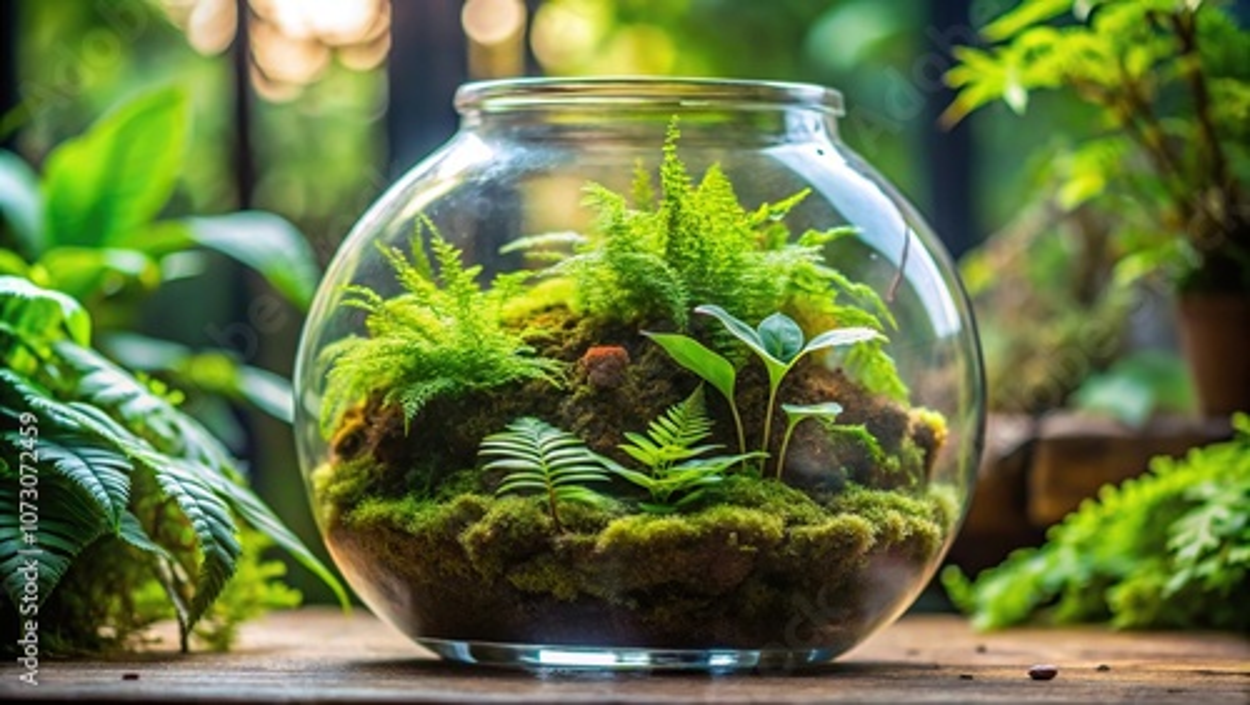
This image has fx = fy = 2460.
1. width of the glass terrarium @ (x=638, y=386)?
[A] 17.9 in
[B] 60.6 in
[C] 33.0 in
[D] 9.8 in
D
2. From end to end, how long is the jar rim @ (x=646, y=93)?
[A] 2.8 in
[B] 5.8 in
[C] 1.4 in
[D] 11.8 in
B
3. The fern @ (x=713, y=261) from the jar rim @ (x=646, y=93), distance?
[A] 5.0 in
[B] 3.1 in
B
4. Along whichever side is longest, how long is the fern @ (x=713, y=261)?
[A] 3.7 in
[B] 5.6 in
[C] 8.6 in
B
